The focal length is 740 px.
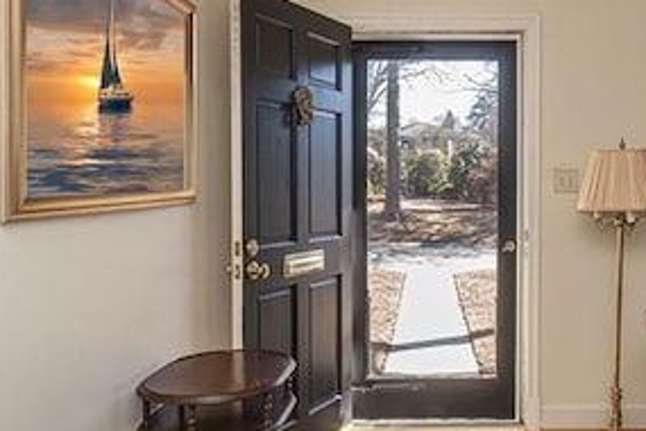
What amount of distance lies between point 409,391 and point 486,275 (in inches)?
29.8

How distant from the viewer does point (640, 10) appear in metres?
3.66

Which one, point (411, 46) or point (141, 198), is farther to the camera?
point (411, 46)

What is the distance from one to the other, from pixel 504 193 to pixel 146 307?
6.89ft

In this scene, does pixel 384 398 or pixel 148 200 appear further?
pixel 384 398

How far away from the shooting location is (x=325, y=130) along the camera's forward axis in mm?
3649

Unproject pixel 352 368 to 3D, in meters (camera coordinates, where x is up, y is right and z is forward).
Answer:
(-0.82, 0.17, 4.01)

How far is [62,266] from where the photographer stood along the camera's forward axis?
1968mm

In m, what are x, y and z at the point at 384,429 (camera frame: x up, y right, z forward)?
(-1.14, 0.34, 3.96)

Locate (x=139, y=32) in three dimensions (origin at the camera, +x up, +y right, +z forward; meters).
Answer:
(0.55, -0.53, 2.37)

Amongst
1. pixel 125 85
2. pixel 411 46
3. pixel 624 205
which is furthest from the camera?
pixel 411 46

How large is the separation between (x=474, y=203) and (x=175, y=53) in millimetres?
1882

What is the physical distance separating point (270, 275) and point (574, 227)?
1.62 metres

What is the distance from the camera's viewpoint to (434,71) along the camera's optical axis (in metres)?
3.95

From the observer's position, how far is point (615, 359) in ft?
11.9

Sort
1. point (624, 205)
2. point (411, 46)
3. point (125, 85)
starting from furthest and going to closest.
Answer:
1. point (411, 46)
2. point (624, 205)
3. point (125, 85)

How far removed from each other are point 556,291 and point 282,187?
1.55m

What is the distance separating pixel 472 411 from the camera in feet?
13.1

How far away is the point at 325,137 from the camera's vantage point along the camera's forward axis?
365 cm

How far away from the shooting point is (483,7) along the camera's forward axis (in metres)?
3.78

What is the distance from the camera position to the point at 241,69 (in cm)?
308

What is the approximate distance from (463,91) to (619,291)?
133 centimetres

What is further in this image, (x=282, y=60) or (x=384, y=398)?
(x=384, y=398)
